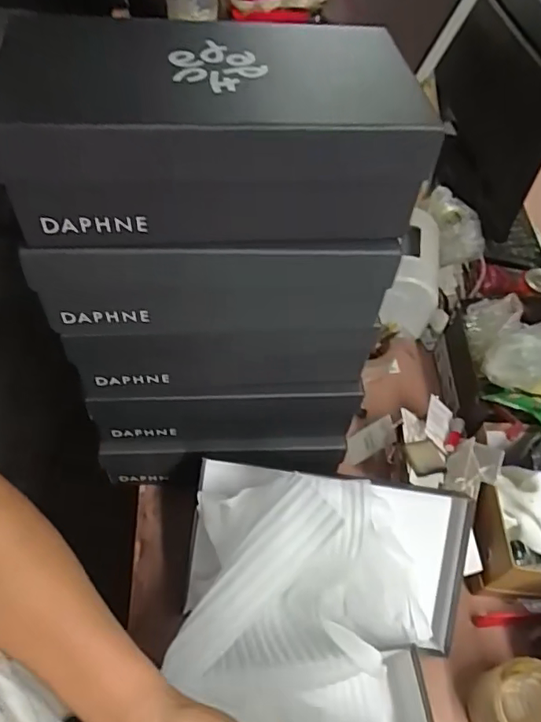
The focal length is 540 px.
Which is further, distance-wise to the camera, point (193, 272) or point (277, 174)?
point (193, 272)

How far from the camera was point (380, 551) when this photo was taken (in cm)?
57.9

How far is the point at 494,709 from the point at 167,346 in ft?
1.592

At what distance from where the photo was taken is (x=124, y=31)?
0.421 metres

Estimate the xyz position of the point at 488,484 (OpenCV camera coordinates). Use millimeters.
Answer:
(258, 147, 626)

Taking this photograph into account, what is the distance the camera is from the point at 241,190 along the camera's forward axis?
0.404 metres

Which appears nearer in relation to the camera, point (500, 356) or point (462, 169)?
point (500, 356)

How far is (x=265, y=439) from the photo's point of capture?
65.7cm

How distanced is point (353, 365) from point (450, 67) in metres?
0.885

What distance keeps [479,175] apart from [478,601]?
75.9cm

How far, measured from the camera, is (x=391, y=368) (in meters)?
0.853

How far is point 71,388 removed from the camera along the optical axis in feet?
5.645

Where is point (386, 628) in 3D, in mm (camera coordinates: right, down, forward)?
(118, 272, 528)

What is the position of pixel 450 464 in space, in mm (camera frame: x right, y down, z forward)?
(226, 131, 668)

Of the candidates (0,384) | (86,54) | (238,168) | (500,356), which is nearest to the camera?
(238,168)

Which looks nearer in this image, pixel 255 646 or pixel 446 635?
pixel 255 646

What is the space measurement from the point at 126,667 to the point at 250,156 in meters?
0.362

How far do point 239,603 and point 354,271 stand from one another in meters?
0.317

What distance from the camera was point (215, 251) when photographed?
17.06 inches

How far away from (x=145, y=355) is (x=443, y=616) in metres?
0.436

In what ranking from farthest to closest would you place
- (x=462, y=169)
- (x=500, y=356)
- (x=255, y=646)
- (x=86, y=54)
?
(x=462, y=169) > (x=500, y=356) > (x=255, y=646) > (x=86, y=54)

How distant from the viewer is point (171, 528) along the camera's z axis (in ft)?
2.301

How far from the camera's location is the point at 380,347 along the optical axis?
2.782 ft
